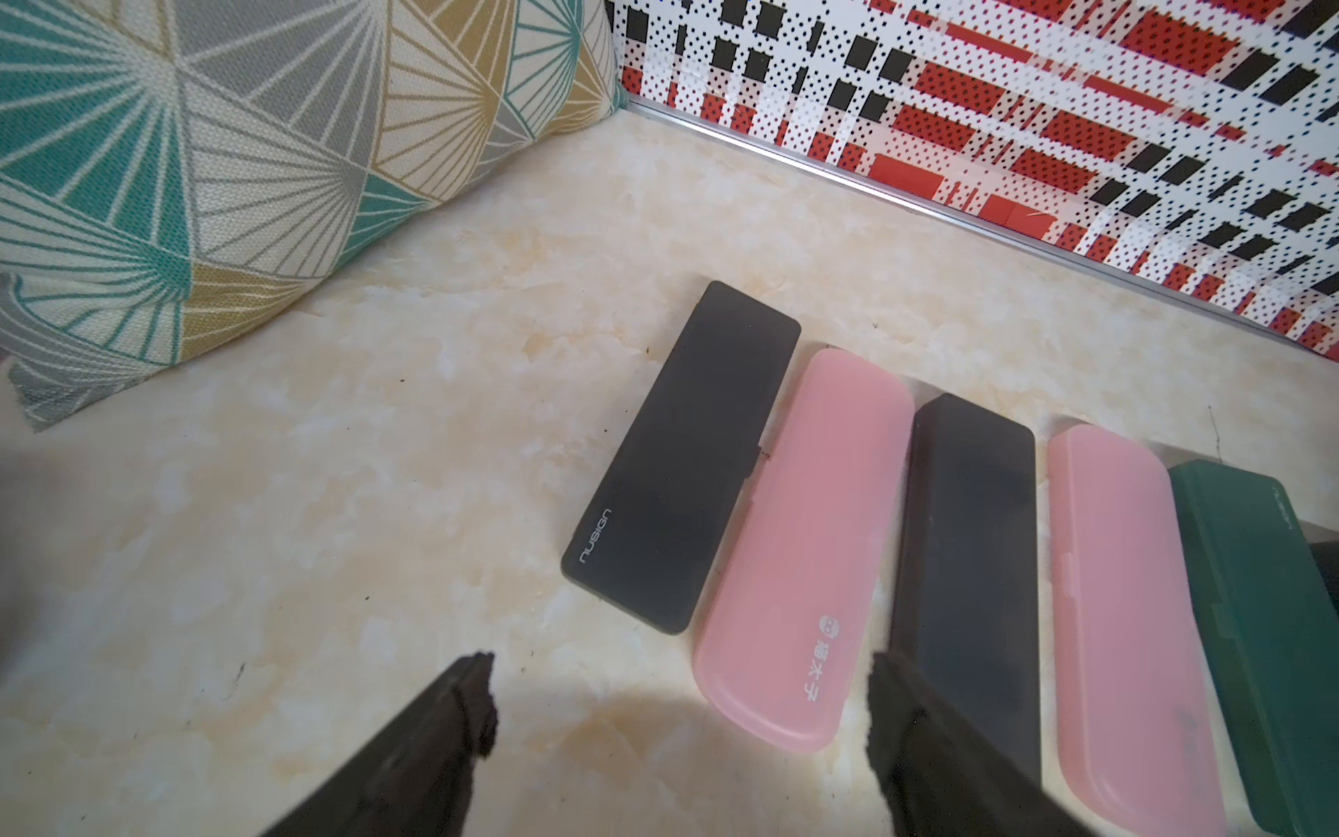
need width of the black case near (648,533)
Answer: About 0.067 m
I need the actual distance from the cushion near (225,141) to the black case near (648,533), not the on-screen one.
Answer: About 0.230 m
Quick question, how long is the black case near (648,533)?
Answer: About 0.190 m
